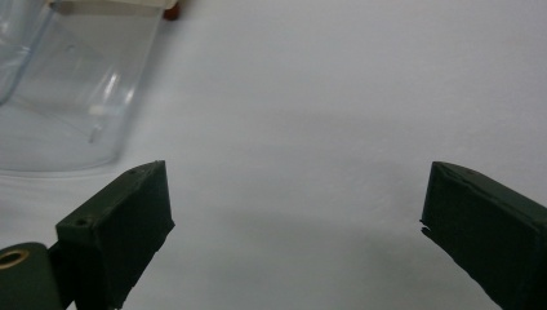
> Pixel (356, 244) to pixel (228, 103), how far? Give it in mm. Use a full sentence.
In the real scene, pixel (356, 244) and pixel (228, 103) are separated by 103 millimeters, point to point.
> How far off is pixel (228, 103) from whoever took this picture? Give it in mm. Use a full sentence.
The distance between the lens and pixel (228, 103) is 165 millimeters.
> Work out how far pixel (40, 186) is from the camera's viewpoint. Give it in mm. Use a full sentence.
The camera's distance to pixel (40, 186) comes out to 149 millimeters.
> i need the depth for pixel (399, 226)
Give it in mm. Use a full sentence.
The camera depth at pixel (399, 226) is 122 millimeters.
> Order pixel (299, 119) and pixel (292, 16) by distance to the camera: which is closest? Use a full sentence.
Between pixel (299, 119) and pixel (292, 16), the lens is nearest to pixel (299, 119).
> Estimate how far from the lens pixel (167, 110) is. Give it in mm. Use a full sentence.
The range from the camera to pixel (167, 110) is 167 millimeters.
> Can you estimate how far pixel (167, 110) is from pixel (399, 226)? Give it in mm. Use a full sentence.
The distance from pixel (399, 226) to pixel (167, 110) is 140 millimeters.
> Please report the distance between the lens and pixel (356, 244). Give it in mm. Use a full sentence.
Pixel (356, 244) has a depth from the camera of 120 millimeters.
